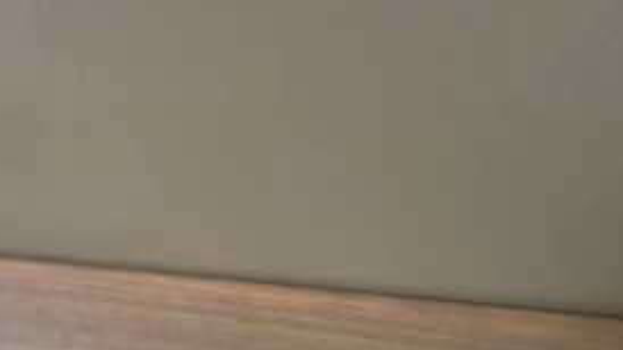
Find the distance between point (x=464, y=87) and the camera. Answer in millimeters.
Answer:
I'd estimate 411mm.
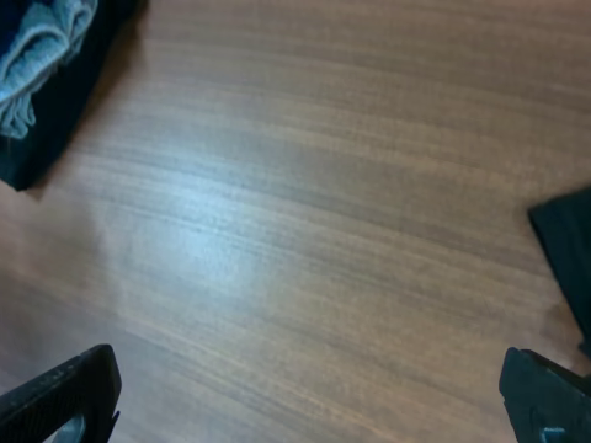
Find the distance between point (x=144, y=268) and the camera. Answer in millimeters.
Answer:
I'd estimate 372mm.
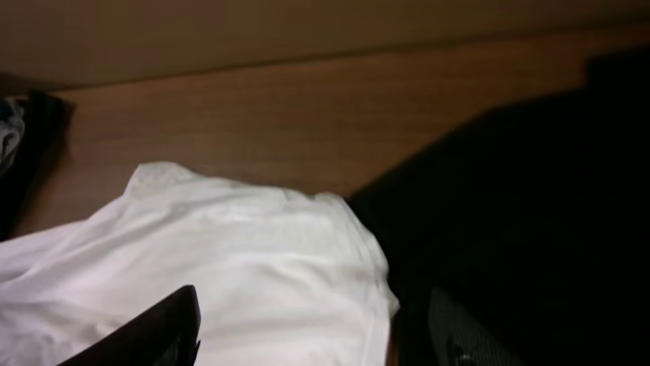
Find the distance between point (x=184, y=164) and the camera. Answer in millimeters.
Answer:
I'd estimate 389mm.
